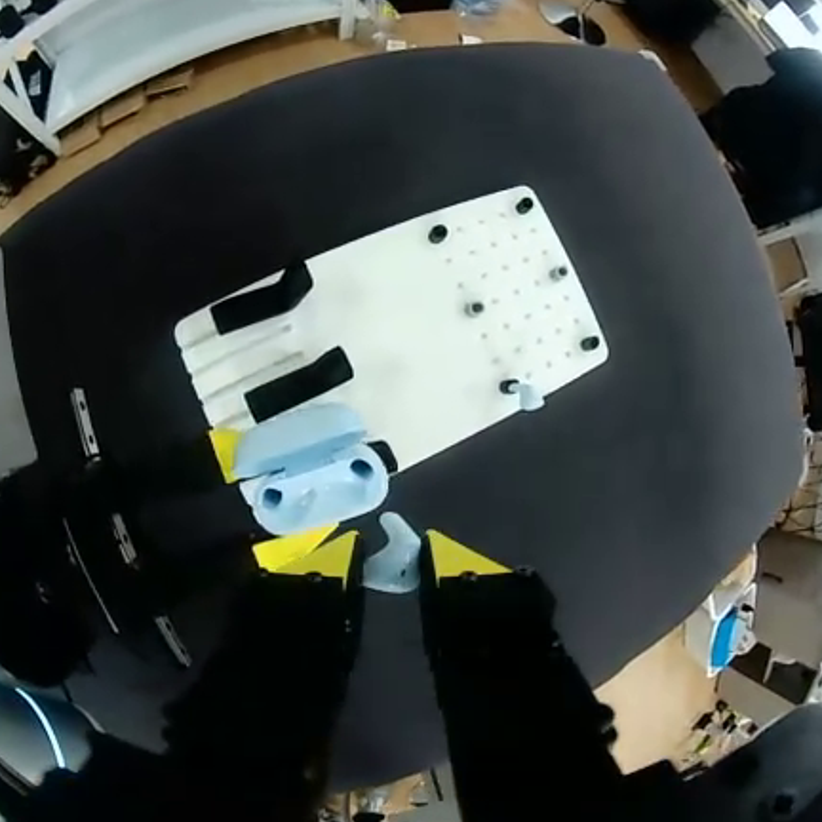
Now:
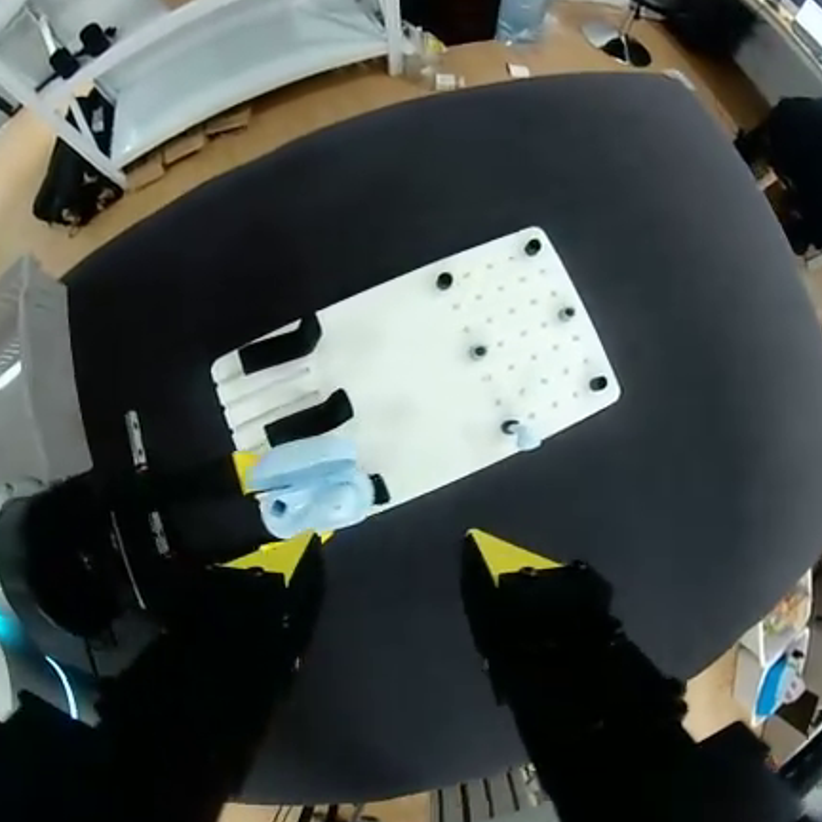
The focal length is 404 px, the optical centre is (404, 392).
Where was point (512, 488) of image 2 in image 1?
[511, 449]
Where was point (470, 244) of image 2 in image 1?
[462, 198]
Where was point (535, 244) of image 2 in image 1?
[527, 202]
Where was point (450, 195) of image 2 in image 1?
[438, 147]
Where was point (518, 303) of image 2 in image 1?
[511, 260]
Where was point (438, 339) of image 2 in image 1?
[432, 295]
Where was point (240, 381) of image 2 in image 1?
[211, 344]
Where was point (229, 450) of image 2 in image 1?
[202, 427]
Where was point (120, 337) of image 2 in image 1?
[66, 303]
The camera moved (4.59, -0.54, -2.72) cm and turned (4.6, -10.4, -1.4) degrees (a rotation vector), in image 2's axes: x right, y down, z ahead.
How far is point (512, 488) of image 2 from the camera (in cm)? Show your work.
In image 1: (511, 449)
Lens distortion: small
With the camera's turn undone = (511, 449) rotated by (-4.6, 10.4, 1.4) degrees = (595, 492)
Disparity in x = 595 − 512 = 83 px
Pixels from centre = 595 − 404 = 191 px
Depth = (focal length × move right − pixels from centre × move ahead) ÷ disparity = (404 × 4.59 − 191 × (-2.72)) ÷ 83 = (1854.36 − (-519.52)) ÷ 83 = 2373.88 ÷ 83 = 28.6 cm
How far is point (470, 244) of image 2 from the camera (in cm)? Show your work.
In image 1: (462, 198)
Lens distortion: too large to triangulate
Depth ≈ 31.1 cm
